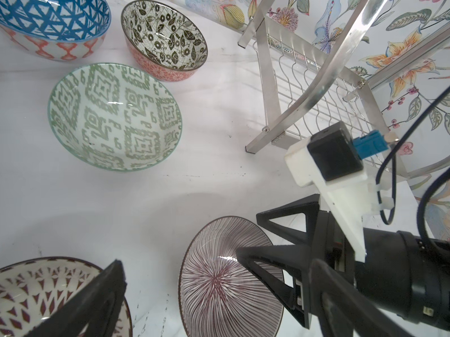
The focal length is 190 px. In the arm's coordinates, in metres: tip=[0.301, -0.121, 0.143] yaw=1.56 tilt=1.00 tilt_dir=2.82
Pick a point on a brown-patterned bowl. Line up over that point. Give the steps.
Brown-patterned bowl: pixel (8, 301)
Going straight down, the gripper lands at: (160, 269)
Gap right in the picture ≈ -0.114 m
Gap up in the picture ≈ -0.019 m
Picture right, in the arm's axes = (cos(yaw), sin(yaw)) = (cos(1.56), sin(1.56)) = (0.011, 1.000)
Picture up, in the arm's axes = (-sin(yaw), cos(yaw)) = (-1.000, 0.011)
Move = gap right × picture right + gap up × picture up = -0.114 × (0.011, 1.000) + (-0.019) × (-1.000, 0.011) = (0.018, -0.114) m
New position = tip + move = (0.301, -0.121) + (0.018, -0.114) = (0.319, -0.235) m
Length of the move = √(0.018² + (-0.114)²) = 0.115 m
Lined up to begin with (within 0.02 m)? 0.115 ≥ 0.02, so no
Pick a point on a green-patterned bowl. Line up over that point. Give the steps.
Green-patterned bowl: pixel (114, 116)
Going straight down, the gripper lands at: (160, 269)
Gap right in the picture ≈ -0.079 m
Gap up in the picture ≈ 0.155 m
Picture right, in the arm's axes = (cos(yaw), sin(yaw)) = (cos(1.56), sin(1.56)) = (0.011, 1.000)
Picture up, in the arm's axes = (-sin(yaw), cos(yaw)) = (-1.000, 0.011)
Move = gap right × picture right + gap up × picture up = -0.079 × (0.011, 1.000) + 0.155 × (-1.000, 0.011) = (-0.156, -0.077) m
New position = tip + move = (0.301, -0.121) + (-0.156, -0.077) = (0.145, -0.198) m
Length of the move = √((-0.156)² + (-0.077)²) = 0.174 m
Lined up to begin with (within 0.02 m)? 0.174 ≥ 0.02, so no
